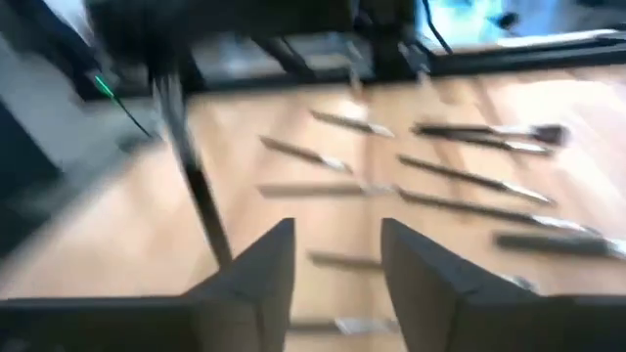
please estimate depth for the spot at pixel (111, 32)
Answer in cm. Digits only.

8.5

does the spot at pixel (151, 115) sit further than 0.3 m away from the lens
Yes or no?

yes

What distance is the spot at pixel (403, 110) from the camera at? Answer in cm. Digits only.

42.8

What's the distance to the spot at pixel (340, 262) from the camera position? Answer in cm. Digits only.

24.4

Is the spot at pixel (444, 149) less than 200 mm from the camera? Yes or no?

no

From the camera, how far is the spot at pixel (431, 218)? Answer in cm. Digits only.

26.5

